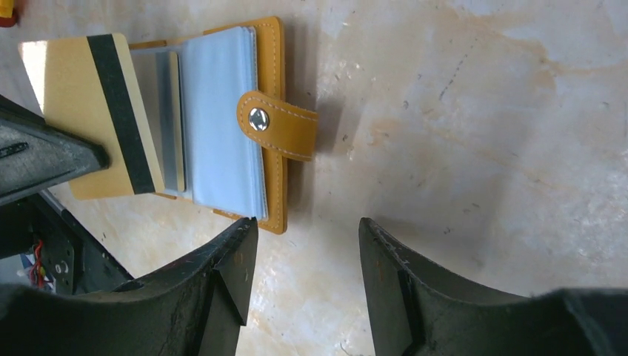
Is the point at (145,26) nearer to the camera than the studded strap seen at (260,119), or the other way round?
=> the studded strap seen at (260,119)
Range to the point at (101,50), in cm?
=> approx. 16.1 cm
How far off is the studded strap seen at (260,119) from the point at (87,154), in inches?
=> approx. 4.3 in
